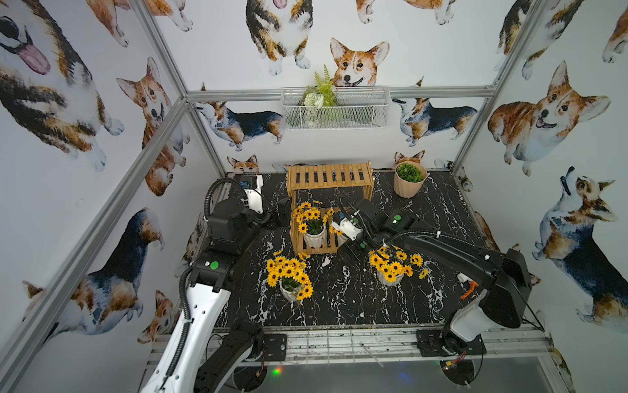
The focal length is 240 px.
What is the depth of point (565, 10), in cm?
69.4
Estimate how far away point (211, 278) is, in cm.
44.8
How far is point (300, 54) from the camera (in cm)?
86.0
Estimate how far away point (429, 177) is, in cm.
122.7
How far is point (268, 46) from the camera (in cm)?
83.5
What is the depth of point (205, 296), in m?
0.435
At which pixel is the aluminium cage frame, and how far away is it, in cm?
(65, 285), 47.3 cm
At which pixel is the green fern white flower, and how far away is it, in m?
(323, 94), 0.835 m
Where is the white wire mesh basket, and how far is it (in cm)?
(364, 107), 86.0 cm
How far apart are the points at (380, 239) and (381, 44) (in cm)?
67.4
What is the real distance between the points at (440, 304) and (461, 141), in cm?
73.3
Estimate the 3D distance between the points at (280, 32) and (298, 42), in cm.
6.4
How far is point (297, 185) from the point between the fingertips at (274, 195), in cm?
14.9
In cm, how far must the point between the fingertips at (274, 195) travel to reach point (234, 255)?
22.2
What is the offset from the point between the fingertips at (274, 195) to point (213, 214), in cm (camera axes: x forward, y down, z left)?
-21.2, 3.5, 6.9
